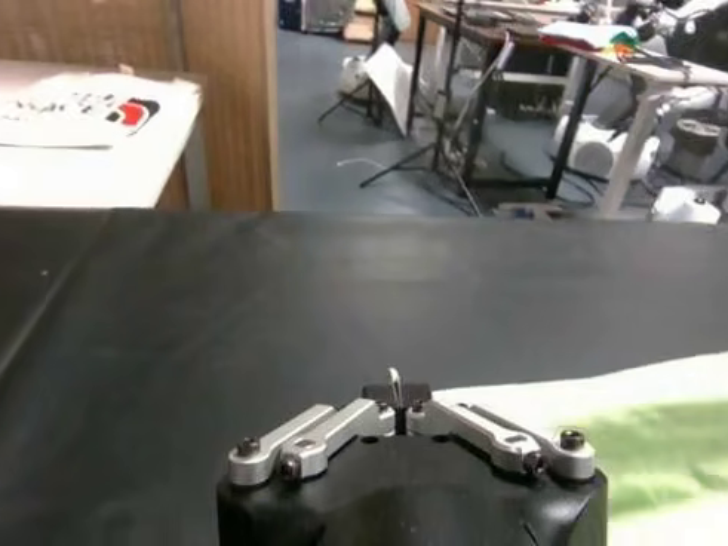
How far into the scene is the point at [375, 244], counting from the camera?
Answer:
The camera is separated from the point at [375, 244] by 0.486 m.
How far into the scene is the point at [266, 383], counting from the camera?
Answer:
The camera is separated from the point at [266, 383] by 0.330 m.
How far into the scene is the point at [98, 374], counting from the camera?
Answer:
The camera is separated from the point at [98, 374] by 0.324 m.
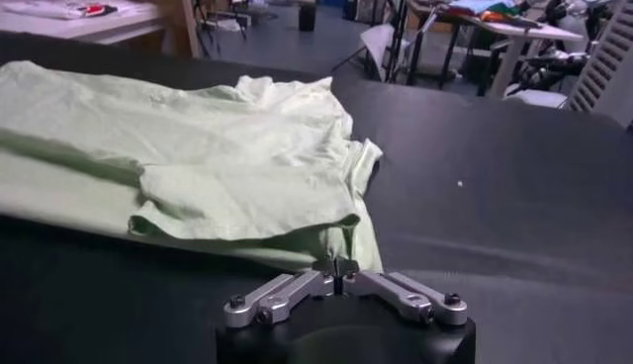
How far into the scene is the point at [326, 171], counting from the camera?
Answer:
The camera is separated from the point at [326, 171] by 0.296 m.
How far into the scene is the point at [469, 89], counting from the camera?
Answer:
The camera is separated from the point at [469, 89] by 3.214 m.
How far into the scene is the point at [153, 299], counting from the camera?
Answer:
The camera is separated from the point at [153, 299] by 0.221 m.
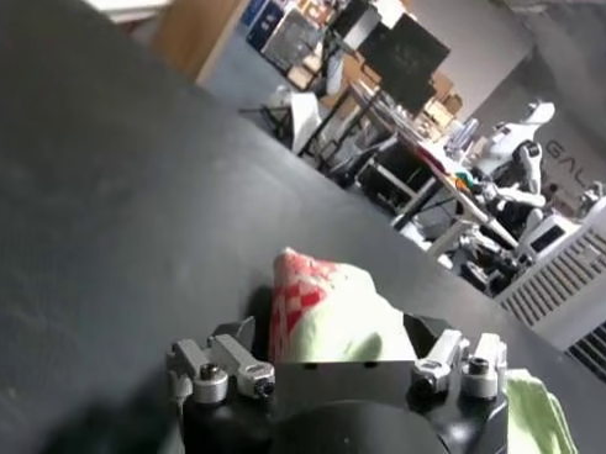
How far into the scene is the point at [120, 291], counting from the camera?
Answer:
The camera is separated from the point at [120, 291] by 0.204 m.
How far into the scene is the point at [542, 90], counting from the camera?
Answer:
The camera is separated from the point at [542, 90] by 7.107 m.
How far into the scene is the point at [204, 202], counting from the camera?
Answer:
The camera is separated from the point at [204, 202] by 0.319 m.
